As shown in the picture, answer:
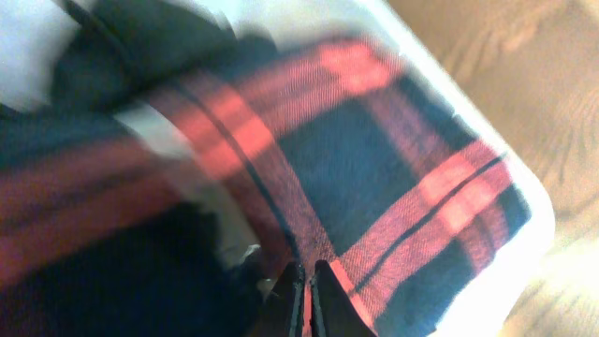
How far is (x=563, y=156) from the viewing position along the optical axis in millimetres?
392

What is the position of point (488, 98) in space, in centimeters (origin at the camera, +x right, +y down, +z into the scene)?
(23.7, -9.0, 38.4)

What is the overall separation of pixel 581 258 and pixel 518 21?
346mm

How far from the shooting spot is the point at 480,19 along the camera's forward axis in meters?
0.432

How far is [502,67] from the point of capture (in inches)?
16.21

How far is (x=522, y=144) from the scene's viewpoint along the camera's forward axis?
376 millimetres

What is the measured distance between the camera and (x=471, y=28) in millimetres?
420

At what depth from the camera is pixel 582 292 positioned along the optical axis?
1.087 ft

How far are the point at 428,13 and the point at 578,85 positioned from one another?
266mm

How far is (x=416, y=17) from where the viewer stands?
393 millimetres

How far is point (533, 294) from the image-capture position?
31.2cm

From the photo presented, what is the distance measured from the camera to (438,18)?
1.332ft

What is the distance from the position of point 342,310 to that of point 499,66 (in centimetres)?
46.7

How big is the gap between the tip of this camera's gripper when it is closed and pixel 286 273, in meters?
0.015

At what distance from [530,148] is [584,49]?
0.264 metres

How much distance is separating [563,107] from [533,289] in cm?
27.3

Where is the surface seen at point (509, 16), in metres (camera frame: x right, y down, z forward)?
(0.315, -0.232, 0.456)

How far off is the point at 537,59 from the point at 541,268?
30.6cm

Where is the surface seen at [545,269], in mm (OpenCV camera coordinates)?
(264, 108, 326)
